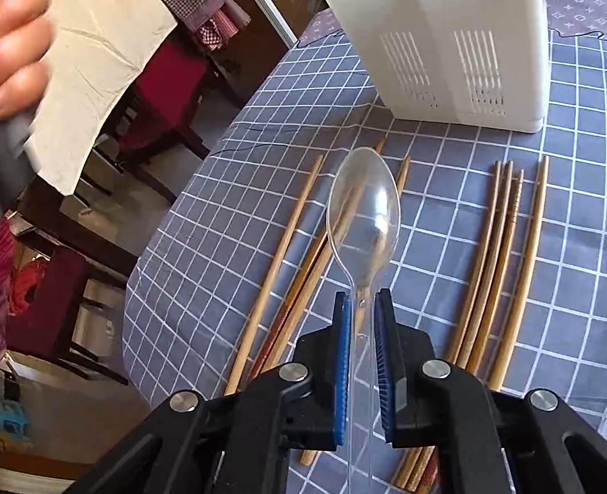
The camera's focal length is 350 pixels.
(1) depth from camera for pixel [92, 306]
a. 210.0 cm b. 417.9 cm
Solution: a
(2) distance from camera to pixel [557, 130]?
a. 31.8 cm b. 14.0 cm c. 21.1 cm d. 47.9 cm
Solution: c
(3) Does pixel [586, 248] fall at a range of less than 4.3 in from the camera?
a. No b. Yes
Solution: a
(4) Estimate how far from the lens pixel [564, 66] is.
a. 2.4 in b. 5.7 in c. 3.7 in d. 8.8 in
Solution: d
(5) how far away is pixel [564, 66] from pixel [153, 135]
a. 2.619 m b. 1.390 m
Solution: b
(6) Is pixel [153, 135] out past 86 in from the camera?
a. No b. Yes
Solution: a
